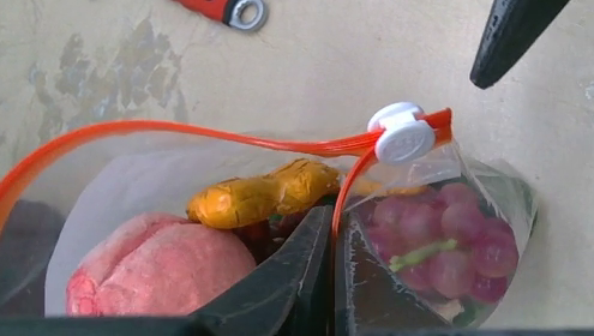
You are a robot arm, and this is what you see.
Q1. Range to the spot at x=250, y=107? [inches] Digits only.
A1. 16.7

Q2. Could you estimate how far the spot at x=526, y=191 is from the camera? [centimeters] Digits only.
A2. 31.9

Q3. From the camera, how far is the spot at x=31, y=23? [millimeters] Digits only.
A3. 556

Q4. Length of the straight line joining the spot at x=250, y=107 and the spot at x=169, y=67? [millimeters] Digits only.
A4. 94

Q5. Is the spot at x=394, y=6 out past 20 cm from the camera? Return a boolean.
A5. true

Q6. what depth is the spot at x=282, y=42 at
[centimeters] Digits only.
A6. 42.1

